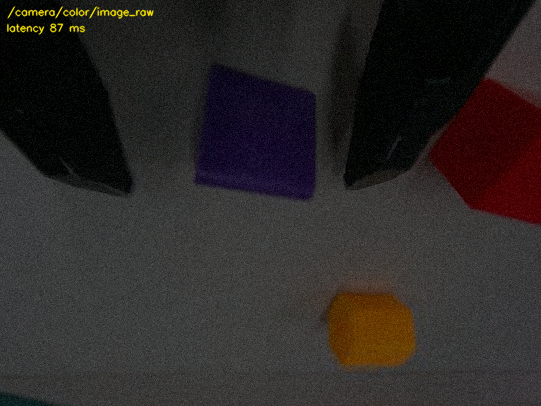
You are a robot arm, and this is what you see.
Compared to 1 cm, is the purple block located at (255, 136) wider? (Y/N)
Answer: Y.
